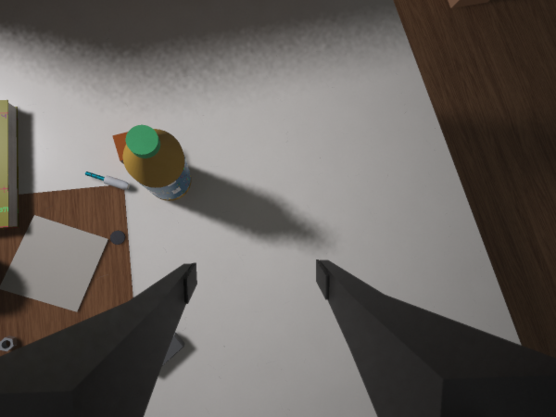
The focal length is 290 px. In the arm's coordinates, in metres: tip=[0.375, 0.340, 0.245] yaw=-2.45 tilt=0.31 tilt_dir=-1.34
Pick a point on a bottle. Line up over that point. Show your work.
Bottle: pixel (157, 162)
Going straight down, the gripper lands at: (229, 254)
Offset right in the picture ≈ -0.083 m
Offset up in the picture ≈ 0.104 m
Picture right, in the arm's axes = (cos(yaw), sin(yaw)) = (cos(-2.45), sin(-2.45)) = (-0.770, -0.638)
Picture up, in the arm's axes = (-sin(yaw), cos(yaw)) = (0.638, -0.770)
Move = offset right × picture right + offset up × picture up = -0.083 × (-0.770, -0.638) + 0.104 × (0.638, -0.770) = (0.130, -0.027) m
New position = tip + move = (0.375, 0.340) + (0.130, -0.027) = (0.505, 0.313) m
Length of the move = √(0.130² + (-0.027)²) = 0.133 m
Lined up before moving (within 0.02 m)? 0.133 ≥ 0.02, so no
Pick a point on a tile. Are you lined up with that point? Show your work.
Tile: pixel (54, 263)
Going straight down, the gripper lands at: (229, 254)
Offset right in the picture ≈ -0.248 m
Offset up in the picture ≈ -0.005 m
Picture right, in the arm's axes = (cos(yaw), sin(yaw)) = (cos(-2.45), sin(-2.45)) = (-0.770, -0.638)
Picture up, in the arm's axes = (-sin(yaw), cos(yaw)) = (0.638, -0.770)
Move = offset right × picture right + offset up × picture up = -0.248 × (-0.770, -0.638) + (-0.005) × (0.638, -0.770) = (0.188, 0.162) m
New position = tip + move = (0.375, 0.340) + (0.188, 0.162) = (0.563, 0.502) m
Length of the move = √(0.188² + 0.162²) = 0.248 m
Lined up (within 0.02 m)? 0.248 ≥ 0.02, so no
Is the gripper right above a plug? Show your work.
Plug: pixel (110, 181)
Going straight down, the gripper lands at: (229, 254)
Offset right in the picture ≈ -0.175 m
Offset up in the picture ≈ 0.114 m
Picture right, in the arm's axes = (cos(yaw), sin(yaw)) = (cos(-2.45), sin(-2.45)) = (-0.770, -0.638)
Picture up, in the arm's axes = (-sin(yaw), cos(yaw)) = (0.638, -0.770)
Move = offset right × picture right + offset up × picture up = -0.175 × (-0.770, -0.638) + 0.114 × (0.638, -0.770) = (0.207, 0.024) m
New position = tip + move = (0.375, 0.340) + (0.207, 0.024) = (0.582, 0.364) m
Length of the move = √(0.207² + 0.024²) = 0.208 m
Lined up (within 0.02 m)? 0.208 ≥ 0.02, so no
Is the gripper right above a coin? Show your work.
Coin: pixel (118, 237)
Going straight down, the gripper lands at: (229, 254)
Offset right in the picture ≈ -0.164 m
Offset up in the picture ≈ 0.029 m
Picture right, in the arm's axes = (cos(yaw), sin(yaw)) = (cos(-2.45), sin(-2.45)) = (-0.770, -0.638)
Picture up, in the arm's axes = (-sin(yaw), cos(yaw)) = (0.638, -0.770)
Move = offset right × picture right + offset up × picture up = -0.164 × (-0.770, -0.638) + 0.029 × (0.638, -0.770) = (0.145, 0.082) m
New position = tip + move = (0.375, 0.340) + (0.145, 0.082) = (0.520, 0.422) m
Length of the move = √(0.145² + 0.082²) = 0.167 m
Lined up (within 0.02 m)? 0.167 ≥ 0.02, so no
